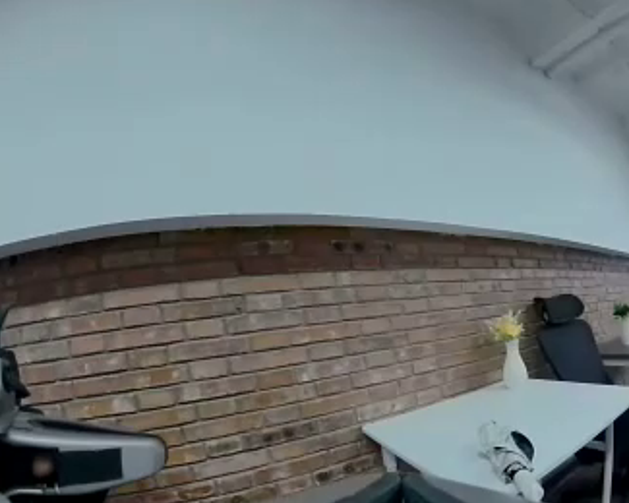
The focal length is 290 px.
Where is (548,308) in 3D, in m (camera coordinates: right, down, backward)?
(1.067, 0.213, -1.044)

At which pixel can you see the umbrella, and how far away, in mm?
[511, 455], 349 mm

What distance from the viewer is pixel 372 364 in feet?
3.050

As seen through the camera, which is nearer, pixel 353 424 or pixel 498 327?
pixel 353 424

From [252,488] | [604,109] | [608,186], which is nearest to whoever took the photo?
[252,488]

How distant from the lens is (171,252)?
3.007ft

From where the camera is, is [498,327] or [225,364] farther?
[498,327]

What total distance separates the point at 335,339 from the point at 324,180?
1.667 ft

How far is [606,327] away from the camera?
4.403ft

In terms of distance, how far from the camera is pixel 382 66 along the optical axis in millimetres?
1184

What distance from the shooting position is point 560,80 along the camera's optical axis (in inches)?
70.45

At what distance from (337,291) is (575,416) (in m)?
0.841

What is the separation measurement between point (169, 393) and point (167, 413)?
5.7 cm

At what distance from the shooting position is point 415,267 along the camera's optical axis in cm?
108.3

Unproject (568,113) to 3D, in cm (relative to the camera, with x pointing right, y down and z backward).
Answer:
(174.9, -118.2, -165.0)

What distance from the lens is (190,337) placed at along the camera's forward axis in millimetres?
851

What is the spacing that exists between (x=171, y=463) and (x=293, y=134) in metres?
1.060

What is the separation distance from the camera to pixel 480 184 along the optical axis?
1.123m
